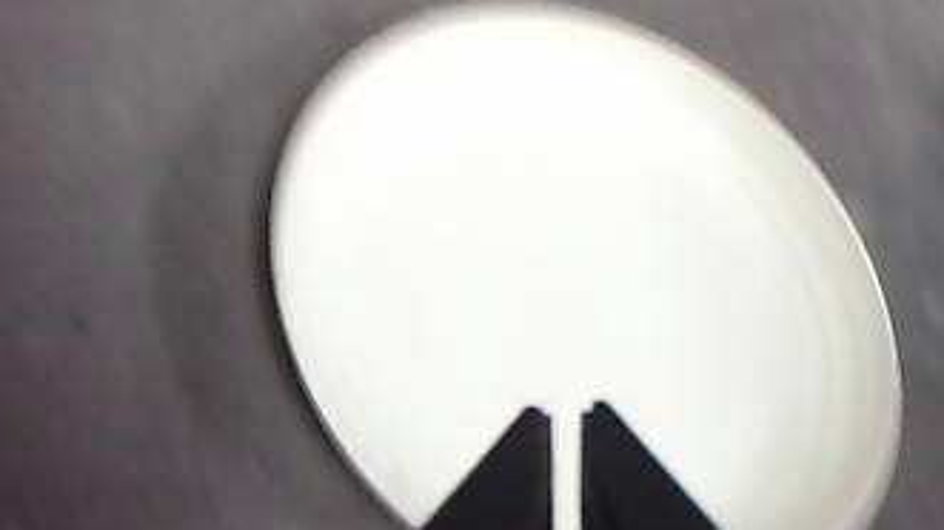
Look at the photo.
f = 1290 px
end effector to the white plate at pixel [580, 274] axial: 26.3 cm
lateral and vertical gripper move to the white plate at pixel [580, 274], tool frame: right: 0.2 cm, down: 11.5 cm
